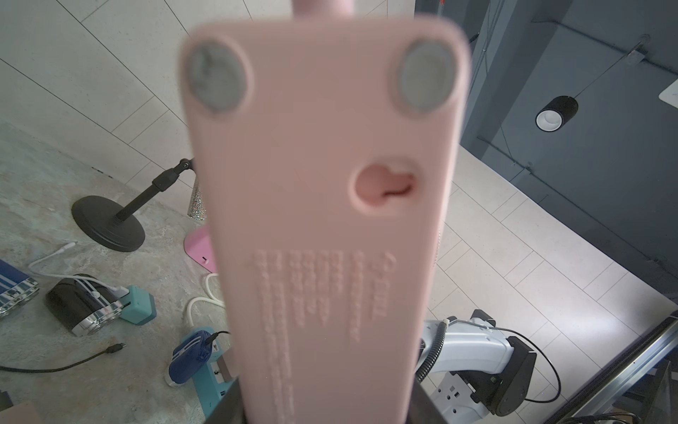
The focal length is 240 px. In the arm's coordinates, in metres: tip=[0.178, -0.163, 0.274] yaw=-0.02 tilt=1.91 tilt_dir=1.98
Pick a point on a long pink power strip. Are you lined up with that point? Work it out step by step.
Long pink power strip: pixel (321, 345)
Spot straight below the gripper: below the picture
Gap right in the picture: about -0.018 m
Gap up in the picture: about -0.046 m (as if seen from straight overhead; perspective puts the point's pixel above the landing spot)
Picture right, in the arm's axes = (cos(yaw), sin(yaw)) = (cos(-0.02), sin(-0.02)) = (1.000, -0.020)
Picture up, in the arm's axes = (-sin(yaw), cos(yaw)) = (0.020, 1.000)
Move = gap right * picture right + gap up * picture up = -0.018 * (1.000, -0.020) + (-0.046) * (0.020, 1.000) = (-0.019, -0.046) m
Target = tip + move = (0.178, -0.163) + (-0.019, -0.046) = (0.159, -0.209) m
Length of the move = sqrt((-0.019)^2 + (-0.046)^2) = 0.050 m
Lined up (within 0.02 m)? 0.050 >= 0.02, so no
